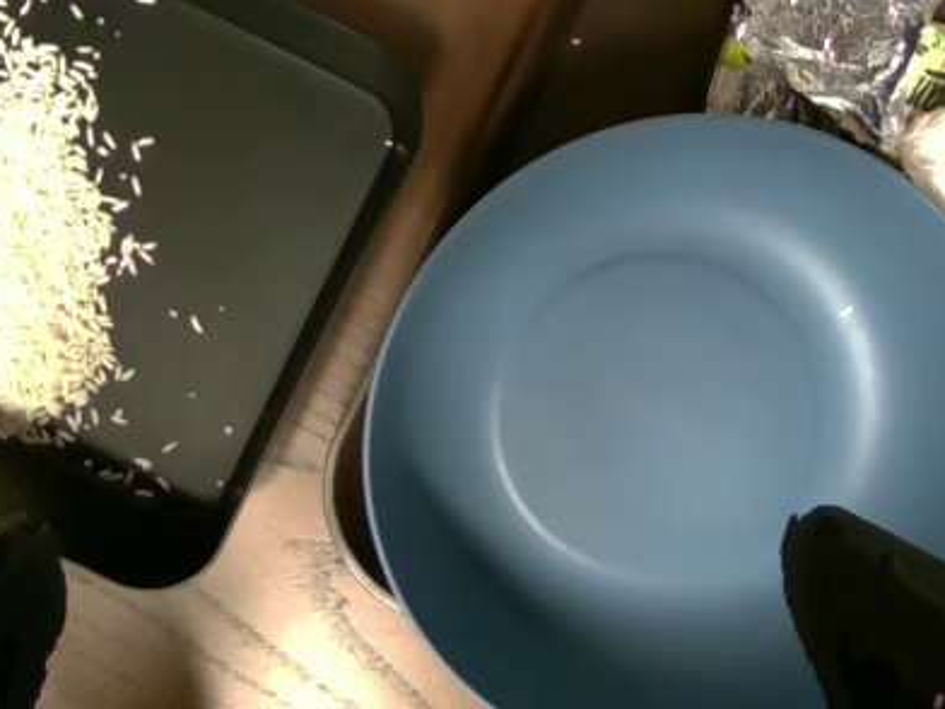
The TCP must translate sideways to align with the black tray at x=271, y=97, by 5.1cm left.
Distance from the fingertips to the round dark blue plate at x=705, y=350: 20.9cm.
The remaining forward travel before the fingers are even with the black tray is 20.0cm.
